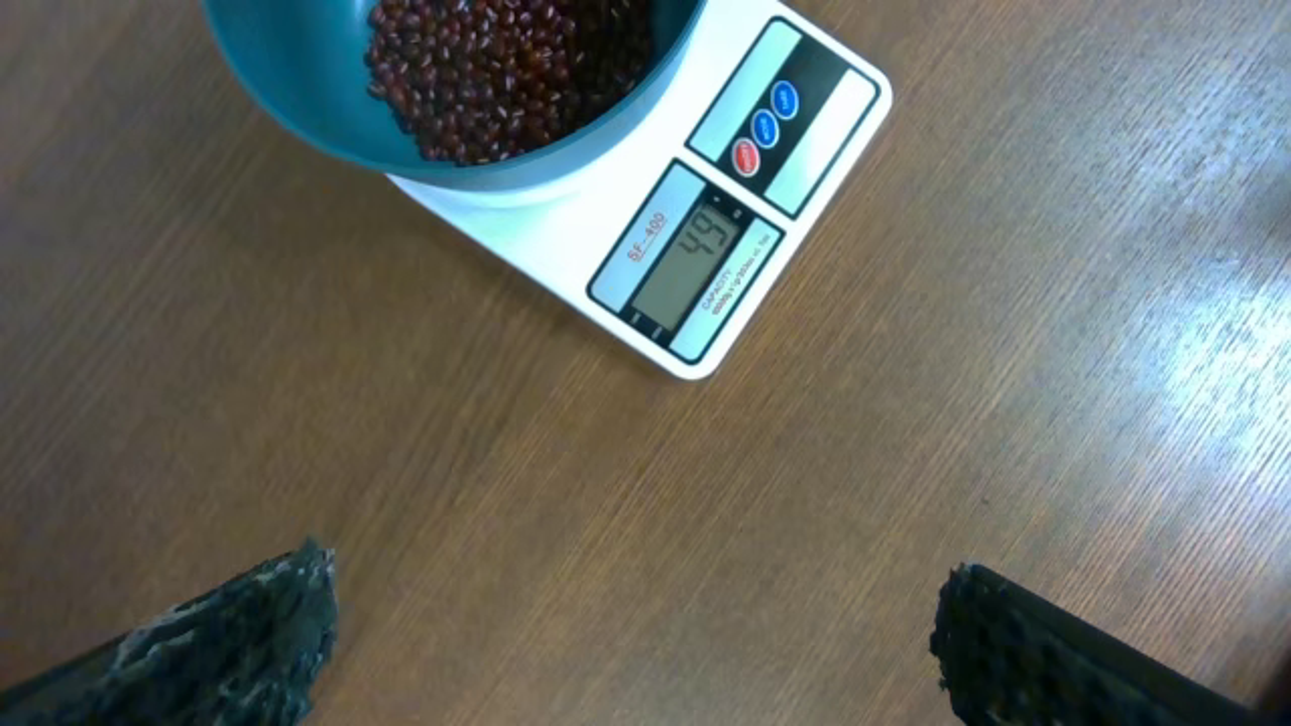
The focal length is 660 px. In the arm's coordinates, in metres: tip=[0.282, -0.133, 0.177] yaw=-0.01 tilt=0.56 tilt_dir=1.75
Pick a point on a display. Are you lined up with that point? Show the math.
Display: at (696, 251)
Going straight down, the gripper lands at: (695, 483)
Offset right in the image ≈ 0.001 m
Offset up in the image ≈ 0.096 m
Image right, in the arm's axes = (cos(yaw), sin(yaw)) = (cos(-0.01), sin(-0.01)) = (1.000, -0.010)
Image up, in the arm's axes = (-sin(yaw), cos(yaw)) = (0.010, 1.000)
Move = offset right × image right + offset up × image up = 0.001 × (1.000, -0.010) + 0.096 × (0.010, 1.000) = (0.002, 0.096) m
Goal = tip + move = (0.282, -0.133) + (0.002, 0.096) = (0.284, -0.037) m
Distance to move = √(0.002² + 0.096²) = 0.096 m
Lined up (within 0.02 m)? 0.096 ≥ 0.02, so no
